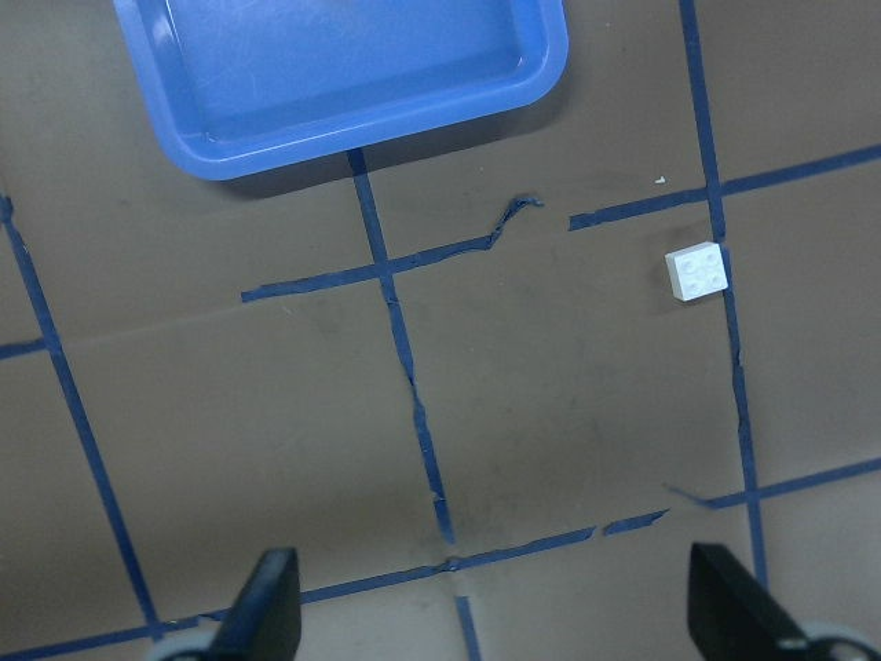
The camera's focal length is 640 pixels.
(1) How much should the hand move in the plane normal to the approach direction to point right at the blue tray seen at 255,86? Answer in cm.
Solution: left 13.8 / up 19.1
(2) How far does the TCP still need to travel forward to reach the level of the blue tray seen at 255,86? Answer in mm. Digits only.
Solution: 277
